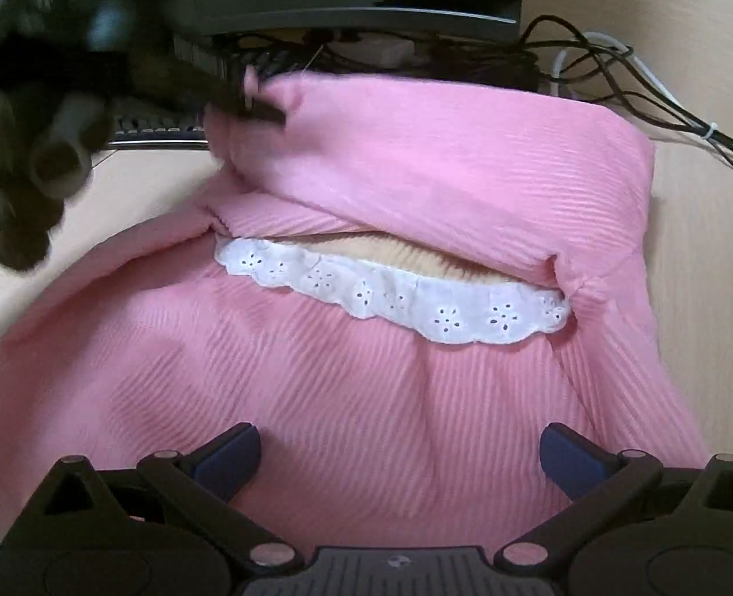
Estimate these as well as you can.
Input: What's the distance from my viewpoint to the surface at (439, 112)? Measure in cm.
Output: 22.2 centimetres
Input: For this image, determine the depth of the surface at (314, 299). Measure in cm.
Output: 19.1 centimetres
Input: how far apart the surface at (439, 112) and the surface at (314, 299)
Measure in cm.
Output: 12.6 centimetres
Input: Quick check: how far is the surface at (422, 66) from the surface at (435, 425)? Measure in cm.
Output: 39.3 centimetres
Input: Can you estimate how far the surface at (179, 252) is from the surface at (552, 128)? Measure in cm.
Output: 21.3 centimetres
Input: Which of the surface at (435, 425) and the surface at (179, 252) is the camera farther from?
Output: the surface at (179, 252)
